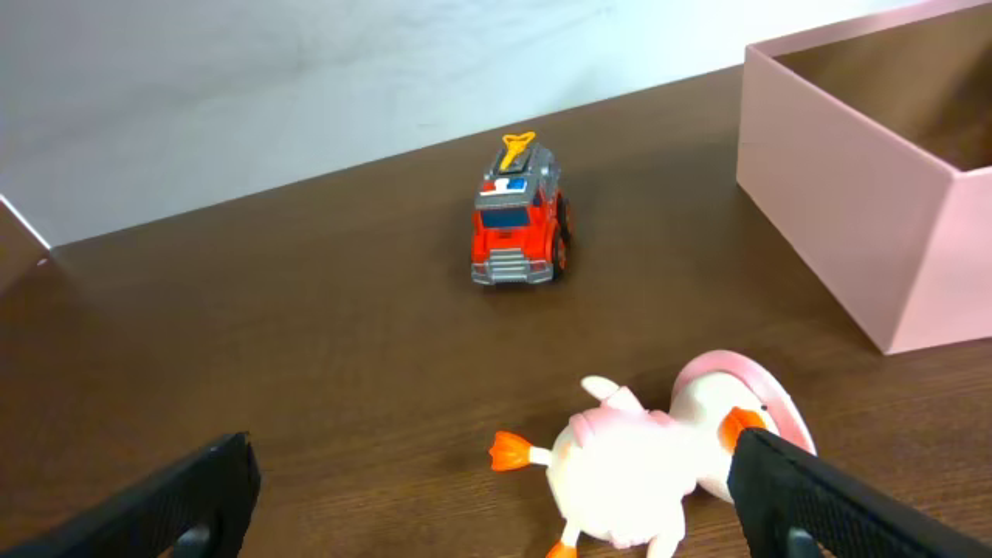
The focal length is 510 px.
Input: If grasping right here misses the pink-and-white duck toy, was the gripper too far to the left or right in the camera view?
Options: left | right
Output: left
Input: If the gripper must move away from the pink-and-white duck toy, should it shift right or left in this view?
Options: left | right
Output: left
